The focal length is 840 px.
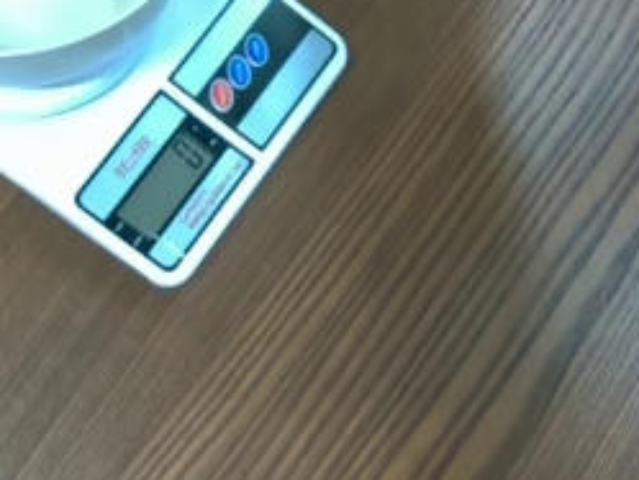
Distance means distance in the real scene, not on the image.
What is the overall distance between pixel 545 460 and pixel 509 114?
0.573ft

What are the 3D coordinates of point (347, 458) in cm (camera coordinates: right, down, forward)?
(1.3, 10.1, 38.1)

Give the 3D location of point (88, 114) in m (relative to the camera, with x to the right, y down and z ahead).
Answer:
(-0.105, -0.056, 0.376)

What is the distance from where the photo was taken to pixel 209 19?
40.1 centimetres

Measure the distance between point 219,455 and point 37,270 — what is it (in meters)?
0.120

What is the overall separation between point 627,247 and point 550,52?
0.358 feet

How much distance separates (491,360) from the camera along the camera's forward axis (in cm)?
40.6

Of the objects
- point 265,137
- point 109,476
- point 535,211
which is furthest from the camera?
point 535,211

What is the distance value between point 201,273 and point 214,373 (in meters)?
0.048

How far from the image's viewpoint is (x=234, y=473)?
370 millimetres

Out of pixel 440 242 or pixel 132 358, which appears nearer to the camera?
pixel 132 358

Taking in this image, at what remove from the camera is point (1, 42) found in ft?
1.190

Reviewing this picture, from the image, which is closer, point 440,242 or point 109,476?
point 109,476

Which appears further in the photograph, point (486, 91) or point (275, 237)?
point (486, 91)

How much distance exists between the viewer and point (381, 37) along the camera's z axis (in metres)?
0.441

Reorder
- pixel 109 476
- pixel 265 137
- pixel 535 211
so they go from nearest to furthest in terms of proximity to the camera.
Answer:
pixel 109 476 < pixel 265 137 < pixel 535 211

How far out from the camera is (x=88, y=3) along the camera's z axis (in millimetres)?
375

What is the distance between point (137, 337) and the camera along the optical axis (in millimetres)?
378

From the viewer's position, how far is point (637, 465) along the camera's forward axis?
40.7 cm

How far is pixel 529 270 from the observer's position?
42.2 cm

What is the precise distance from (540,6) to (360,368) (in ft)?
0.713

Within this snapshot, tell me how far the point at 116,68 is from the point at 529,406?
0.249 meters

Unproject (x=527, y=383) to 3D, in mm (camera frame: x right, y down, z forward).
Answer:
(99, 70, 407)
